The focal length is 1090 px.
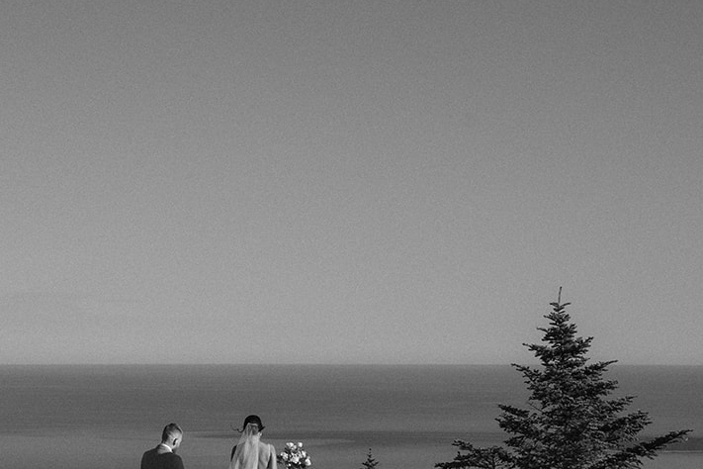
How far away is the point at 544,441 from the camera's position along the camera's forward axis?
34.5 m

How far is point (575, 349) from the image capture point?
34627 millimetres

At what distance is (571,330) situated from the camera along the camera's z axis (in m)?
34.5

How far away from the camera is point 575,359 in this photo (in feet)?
114

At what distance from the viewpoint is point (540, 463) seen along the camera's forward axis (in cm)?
3417

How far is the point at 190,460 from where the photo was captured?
71.8 meters

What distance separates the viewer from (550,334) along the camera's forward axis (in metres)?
34.6

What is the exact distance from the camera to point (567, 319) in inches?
1362

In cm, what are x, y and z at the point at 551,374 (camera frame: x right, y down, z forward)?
(611, 439, 3480)

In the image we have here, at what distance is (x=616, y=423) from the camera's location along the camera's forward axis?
115 feet
